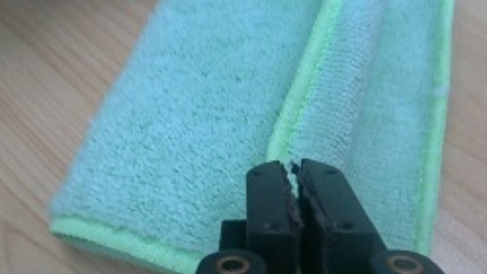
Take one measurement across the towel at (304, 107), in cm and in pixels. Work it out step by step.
Real span ≈ 13.4 cm
Opposite edges: (100, 107), (444, 107)
Span in the image = 444 - 100 = 344 px
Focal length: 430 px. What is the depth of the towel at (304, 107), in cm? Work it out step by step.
Distance = focal length × real span / span in the image = 430 × 13.4 / 344 = 16.8 cm
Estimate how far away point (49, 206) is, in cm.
16.1
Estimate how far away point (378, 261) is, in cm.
7.2
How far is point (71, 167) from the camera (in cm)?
16.3
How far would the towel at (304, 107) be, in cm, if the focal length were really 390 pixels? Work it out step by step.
Distance = focal length × real span / span in the image = 390 × 13.4 / 344 = 15.2 cm
